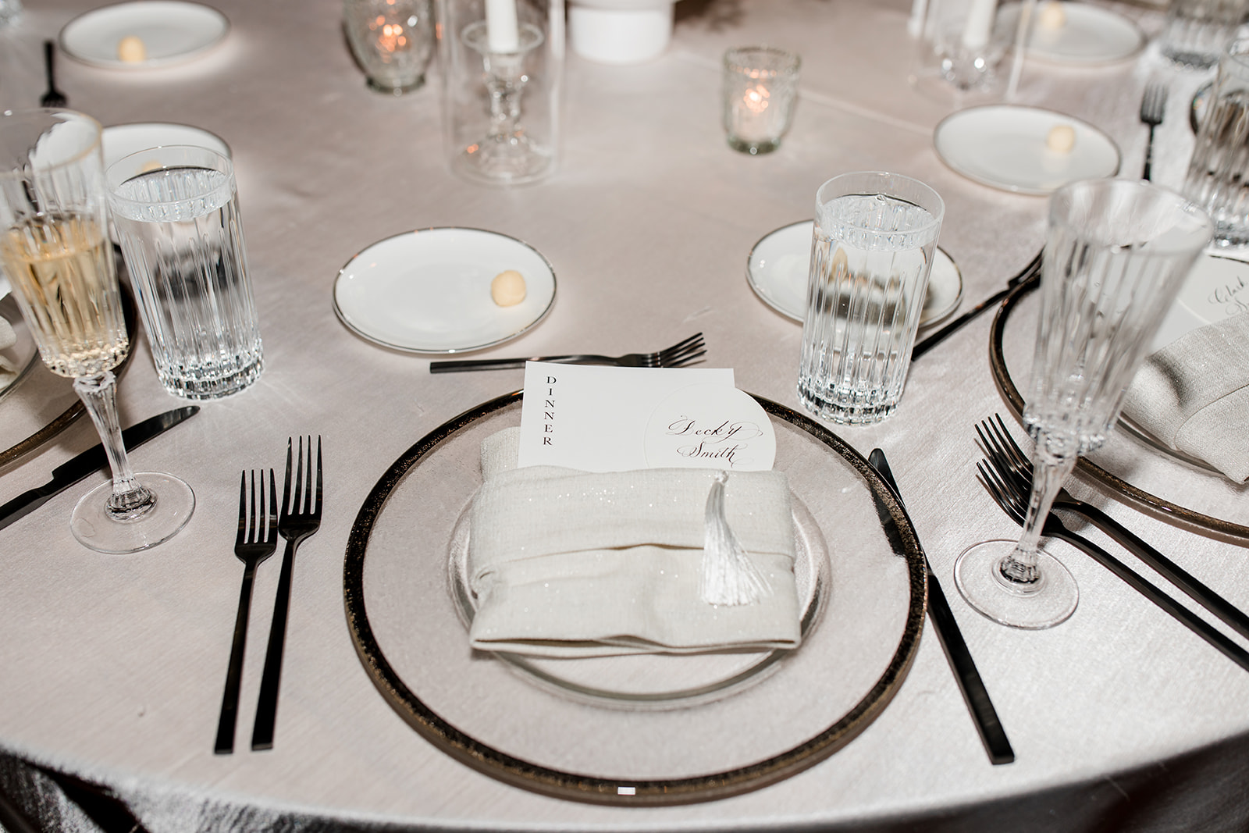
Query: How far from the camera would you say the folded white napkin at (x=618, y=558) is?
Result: I'd estimate 777 mm.
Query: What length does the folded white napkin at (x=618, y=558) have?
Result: Probably 177 mm.
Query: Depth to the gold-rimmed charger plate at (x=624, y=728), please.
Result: The depth is 724 mm.
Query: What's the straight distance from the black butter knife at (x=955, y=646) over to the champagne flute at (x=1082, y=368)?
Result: About 168 mm, straight-line.
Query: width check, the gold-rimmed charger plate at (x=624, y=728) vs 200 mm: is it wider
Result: Yes.
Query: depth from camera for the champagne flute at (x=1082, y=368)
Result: Somewhere near 754 mm.
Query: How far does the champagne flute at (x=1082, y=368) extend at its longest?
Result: It comes to about 243 mm.
